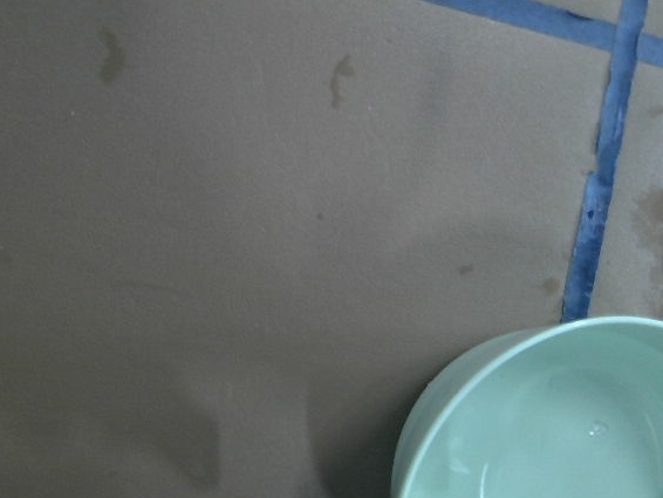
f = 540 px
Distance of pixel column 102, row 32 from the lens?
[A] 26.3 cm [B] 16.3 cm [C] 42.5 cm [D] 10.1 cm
B
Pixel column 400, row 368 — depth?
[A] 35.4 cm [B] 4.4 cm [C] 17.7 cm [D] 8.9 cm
C
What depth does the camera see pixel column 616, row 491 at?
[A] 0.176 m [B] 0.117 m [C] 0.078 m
A
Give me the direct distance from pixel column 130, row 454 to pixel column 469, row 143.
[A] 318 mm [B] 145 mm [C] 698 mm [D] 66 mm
B
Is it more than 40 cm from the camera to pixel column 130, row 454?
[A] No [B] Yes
A
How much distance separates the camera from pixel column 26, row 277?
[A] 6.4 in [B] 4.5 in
A
